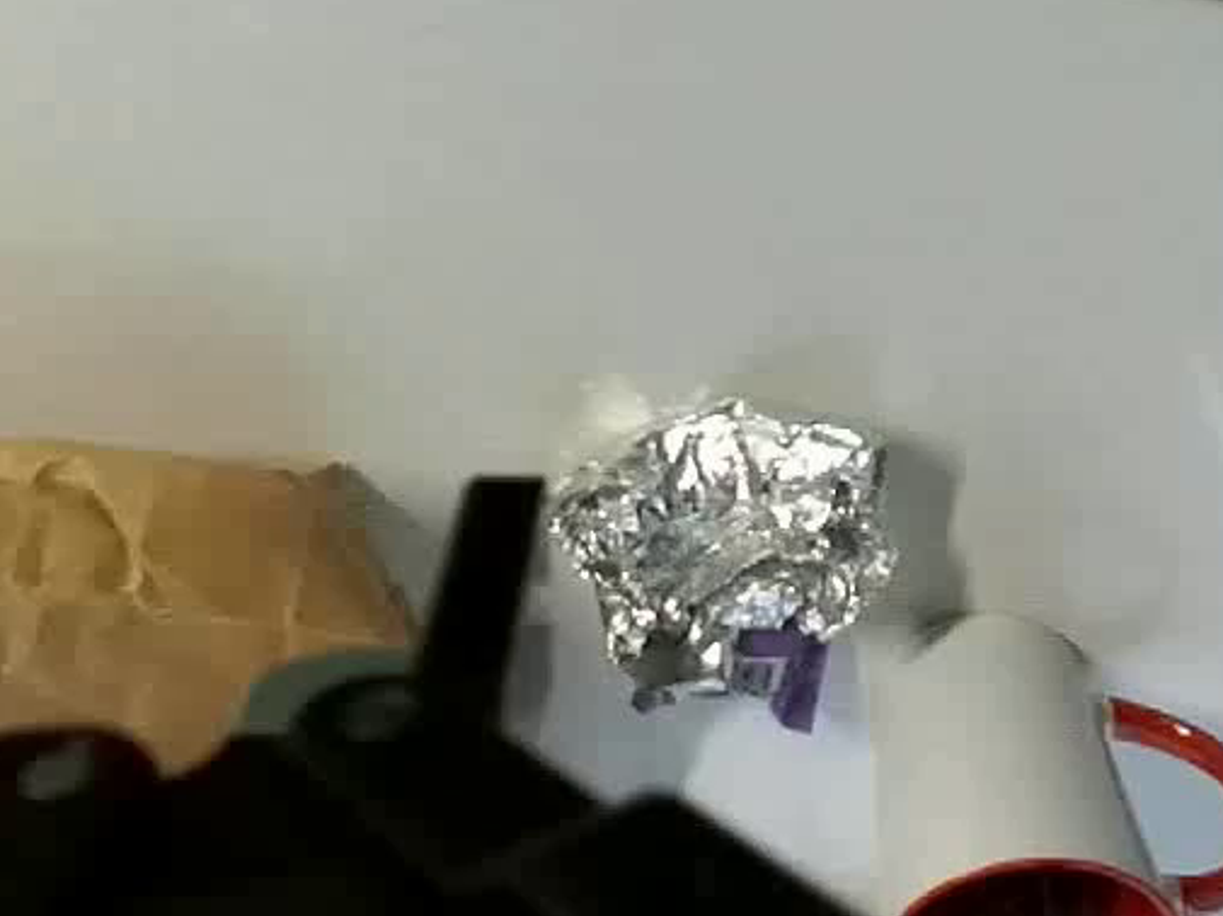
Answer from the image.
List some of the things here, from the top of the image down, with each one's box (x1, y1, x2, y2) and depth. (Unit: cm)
- crumpled aluminum foil: [547, 400, 896, 710], 53.0 cm
- purple wrapper: [731, 630, 828, 732], 56.8 cm

